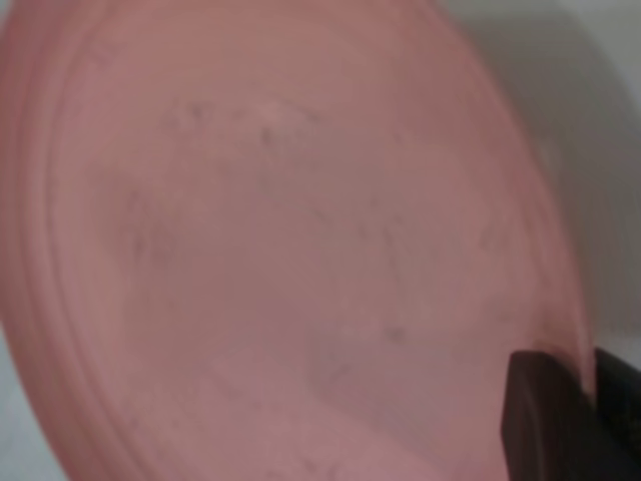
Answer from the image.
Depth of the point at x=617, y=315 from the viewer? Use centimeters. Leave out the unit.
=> 13.6
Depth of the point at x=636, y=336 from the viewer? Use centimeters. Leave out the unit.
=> 13.4
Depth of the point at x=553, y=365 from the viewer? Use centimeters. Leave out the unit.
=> 11.6
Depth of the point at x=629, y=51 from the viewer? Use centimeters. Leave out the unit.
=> 12.4
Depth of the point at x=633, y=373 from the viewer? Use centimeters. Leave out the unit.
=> 11.4
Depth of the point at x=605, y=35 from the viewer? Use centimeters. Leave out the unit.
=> 12.7
